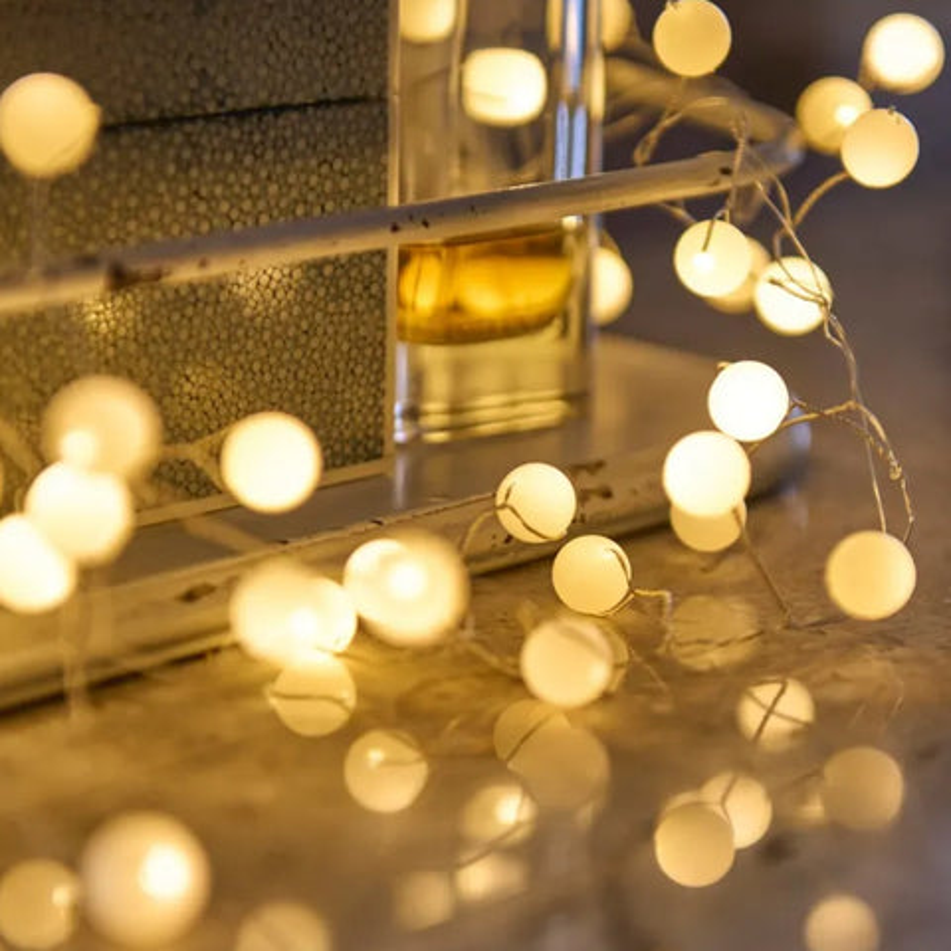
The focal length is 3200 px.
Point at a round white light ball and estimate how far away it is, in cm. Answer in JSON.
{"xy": [104, 426], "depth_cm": 48.6}
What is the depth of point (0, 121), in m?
0.50
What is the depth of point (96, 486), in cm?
48.5
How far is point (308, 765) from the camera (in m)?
0.49
